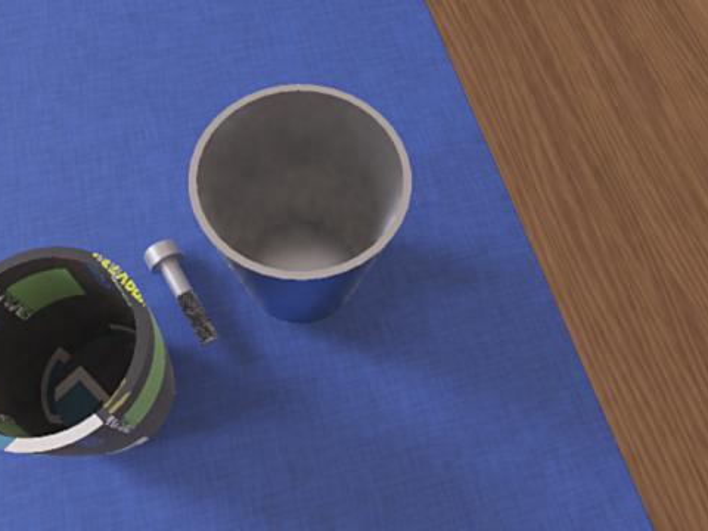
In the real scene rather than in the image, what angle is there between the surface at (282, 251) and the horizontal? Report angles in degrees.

~0°.

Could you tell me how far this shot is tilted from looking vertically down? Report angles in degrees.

~23°.

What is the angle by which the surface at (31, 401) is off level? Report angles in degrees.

~84°.

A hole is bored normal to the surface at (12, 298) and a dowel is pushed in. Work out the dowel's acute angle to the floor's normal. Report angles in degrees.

~87°.

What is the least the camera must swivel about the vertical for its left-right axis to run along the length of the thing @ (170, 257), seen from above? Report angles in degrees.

~58°.

